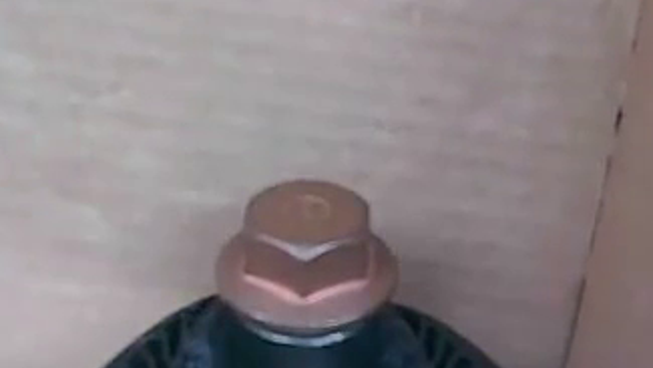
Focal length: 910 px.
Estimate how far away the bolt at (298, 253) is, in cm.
10.9
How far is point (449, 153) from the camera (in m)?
0.136
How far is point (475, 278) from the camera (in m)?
0.140
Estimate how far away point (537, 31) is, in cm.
13.1
